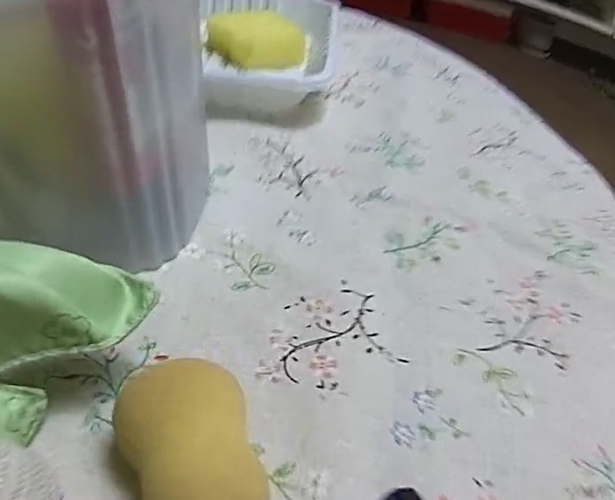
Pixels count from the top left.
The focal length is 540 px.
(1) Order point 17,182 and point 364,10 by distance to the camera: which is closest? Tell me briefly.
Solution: The closer one is point 17,182.
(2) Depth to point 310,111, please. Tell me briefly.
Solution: Roughly 33.1 centimeters from the viewpoint.
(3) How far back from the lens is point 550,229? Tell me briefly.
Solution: Roughly 27.4 centimeters from the viewpoint.
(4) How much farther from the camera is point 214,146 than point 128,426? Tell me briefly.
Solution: About 15.3 centimeters.
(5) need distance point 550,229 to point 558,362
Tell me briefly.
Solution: About 9.0 centimeters, straight-line.
